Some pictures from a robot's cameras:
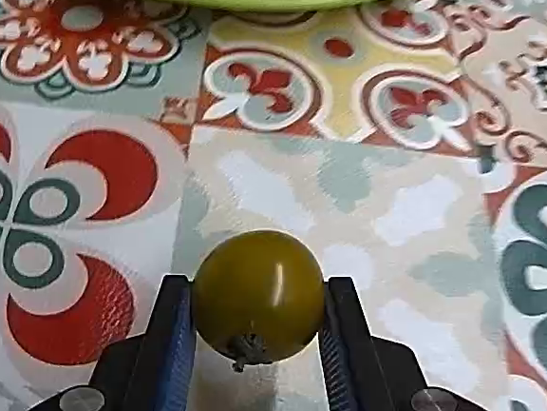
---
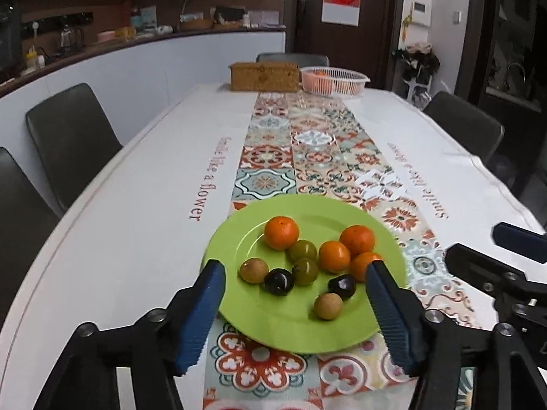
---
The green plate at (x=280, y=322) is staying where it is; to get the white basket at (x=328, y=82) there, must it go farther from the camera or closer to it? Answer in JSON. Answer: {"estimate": "closer"}
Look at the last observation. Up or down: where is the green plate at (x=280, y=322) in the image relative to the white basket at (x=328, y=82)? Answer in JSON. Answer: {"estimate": "down"}
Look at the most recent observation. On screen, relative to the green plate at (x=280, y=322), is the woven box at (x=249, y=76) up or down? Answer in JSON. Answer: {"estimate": "up"}
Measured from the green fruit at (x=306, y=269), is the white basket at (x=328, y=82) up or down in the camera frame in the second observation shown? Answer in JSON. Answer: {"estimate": "up"}
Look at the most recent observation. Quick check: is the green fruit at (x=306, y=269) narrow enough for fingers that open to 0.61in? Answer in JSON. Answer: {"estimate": false}
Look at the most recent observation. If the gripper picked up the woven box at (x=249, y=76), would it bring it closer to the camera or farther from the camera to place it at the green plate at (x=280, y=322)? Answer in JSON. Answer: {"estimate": "closer"}
